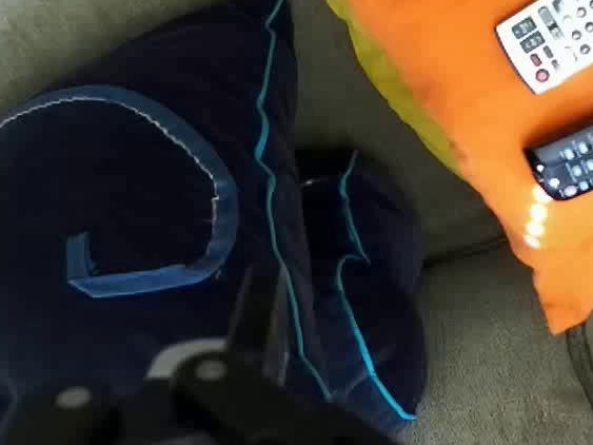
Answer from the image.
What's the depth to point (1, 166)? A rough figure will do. About 0.62 m.
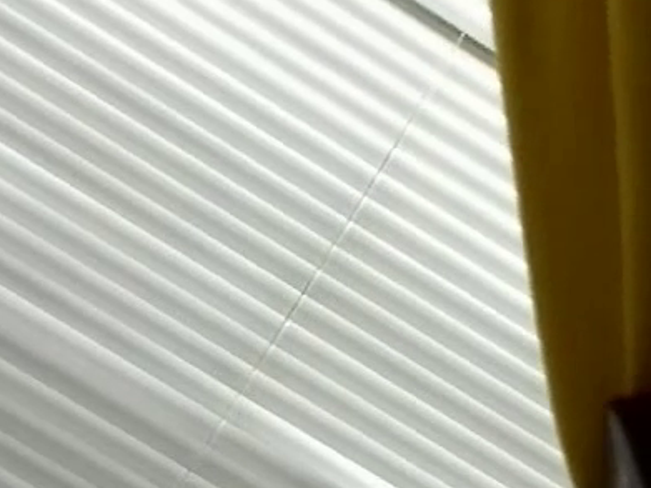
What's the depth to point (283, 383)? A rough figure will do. About 0.82 m.
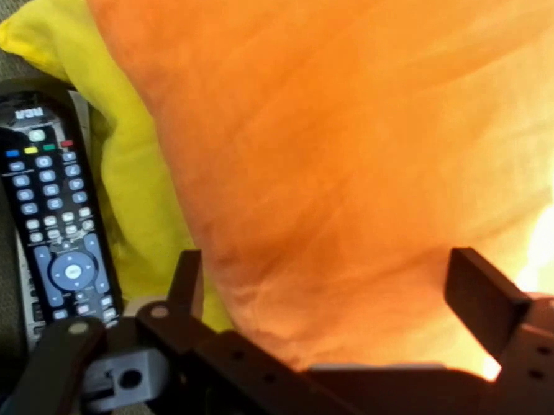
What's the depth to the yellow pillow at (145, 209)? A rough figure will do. About 0.26 m.
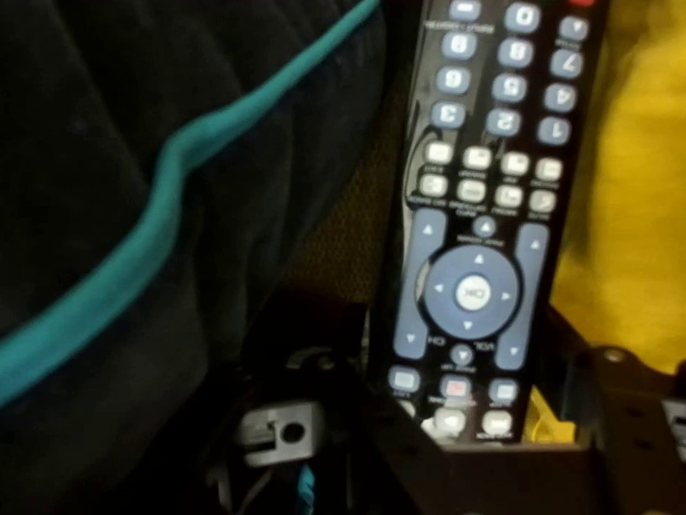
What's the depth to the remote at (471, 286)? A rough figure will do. About 0.15 m.
